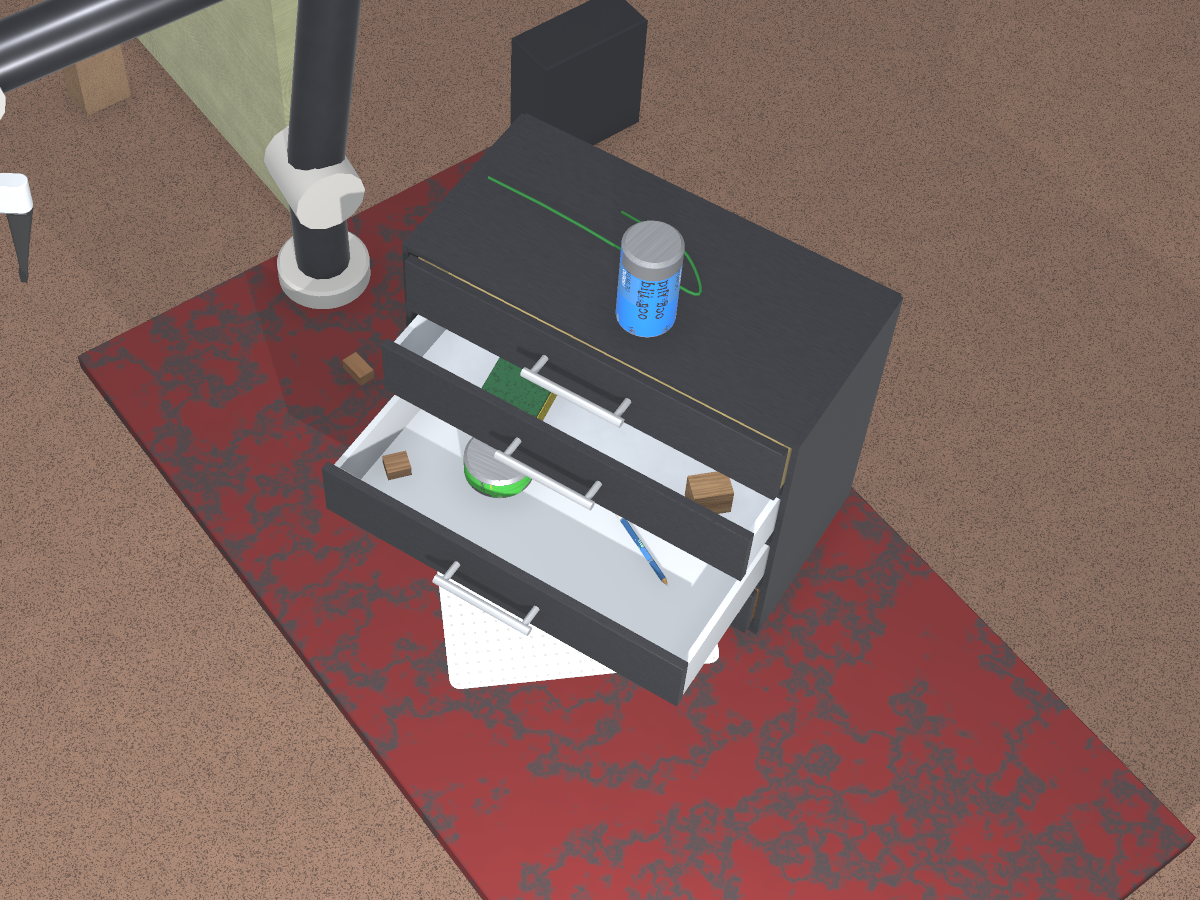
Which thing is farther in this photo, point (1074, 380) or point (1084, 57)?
point (1084, 57)

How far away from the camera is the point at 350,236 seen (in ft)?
8.59

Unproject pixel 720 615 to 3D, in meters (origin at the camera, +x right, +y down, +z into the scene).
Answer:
(0.134, 0.184, 2.140)

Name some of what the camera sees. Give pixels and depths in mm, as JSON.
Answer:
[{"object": "can", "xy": [649, 278], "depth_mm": 2000}]

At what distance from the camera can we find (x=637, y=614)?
2214 mm

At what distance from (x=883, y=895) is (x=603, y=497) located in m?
0.54

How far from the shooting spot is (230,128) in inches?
156.51

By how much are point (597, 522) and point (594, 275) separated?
1.043ft

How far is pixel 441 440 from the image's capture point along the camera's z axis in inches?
92.18

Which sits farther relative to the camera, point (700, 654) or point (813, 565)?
point (813, 565)

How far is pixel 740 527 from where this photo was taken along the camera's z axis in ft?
6.81

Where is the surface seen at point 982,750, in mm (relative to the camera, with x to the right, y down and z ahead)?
(448, 352, 2255)

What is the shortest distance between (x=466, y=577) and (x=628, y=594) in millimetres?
188

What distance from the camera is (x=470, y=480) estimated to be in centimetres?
229.1

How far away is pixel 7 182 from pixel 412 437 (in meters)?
0.55

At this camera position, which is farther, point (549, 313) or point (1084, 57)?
point (1084, 57)

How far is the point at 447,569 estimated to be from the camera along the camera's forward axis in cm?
221.8

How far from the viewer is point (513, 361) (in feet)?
7.12
